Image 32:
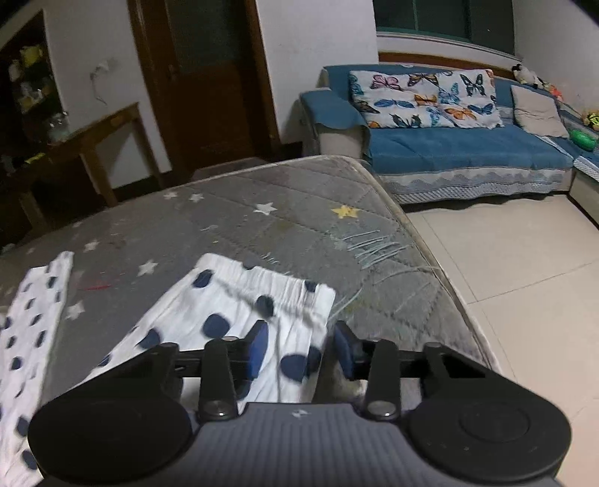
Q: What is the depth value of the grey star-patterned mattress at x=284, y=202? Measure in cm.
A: 29.2 cm from the camera.
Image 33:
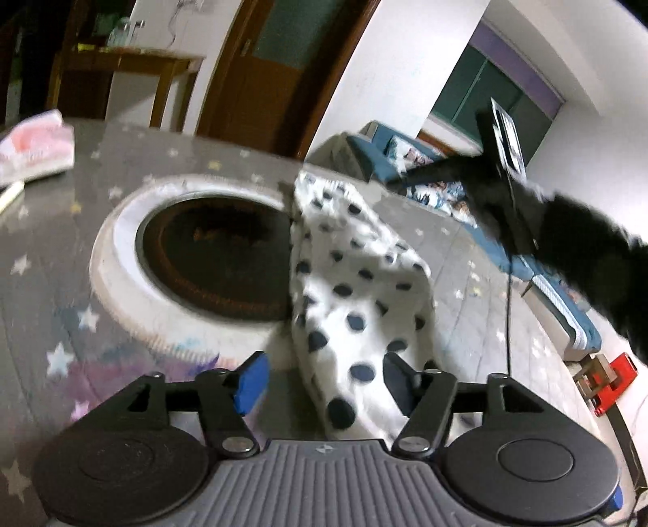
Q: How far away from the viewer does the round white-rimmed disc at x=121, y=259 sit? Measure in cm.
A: Approximately 23.8 cm.
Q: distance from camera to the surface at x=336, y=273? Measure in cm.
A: Around 33.4 cm.
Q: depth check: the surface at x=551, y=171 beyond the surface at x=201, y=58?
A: Yep
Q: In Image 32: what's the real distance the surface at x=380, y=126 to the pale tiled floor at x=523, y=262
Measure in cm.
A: Looks like 105.2 cm.
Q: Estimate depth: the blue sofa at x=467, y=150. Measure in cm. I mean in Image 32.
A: Approximately 114.7 cm.
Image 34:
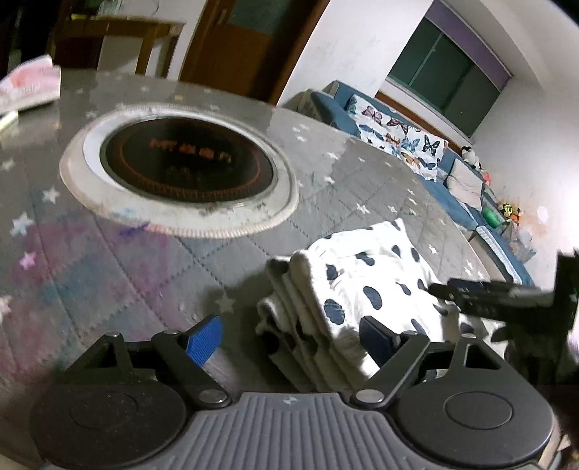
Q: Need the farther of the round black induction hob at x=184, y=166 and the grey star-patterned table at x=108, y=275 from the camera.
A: My answer is the round black induction hob.
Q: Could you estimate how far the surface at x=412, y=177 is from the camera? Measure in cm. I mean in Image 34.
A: The camera is 69.1 cm from the surface at x=412, y=177.
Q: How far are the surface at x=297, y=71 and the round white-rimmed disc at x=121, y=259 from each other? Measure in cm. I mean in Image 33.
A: My estimate is 235.4 cm.
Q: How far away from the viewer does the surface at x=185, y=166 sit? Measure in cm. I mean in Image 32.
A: 202.3 cm, roughly.
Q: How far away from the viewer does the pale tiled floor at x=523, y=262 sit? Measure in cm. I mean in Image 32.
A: Looks like 97.2 cm.
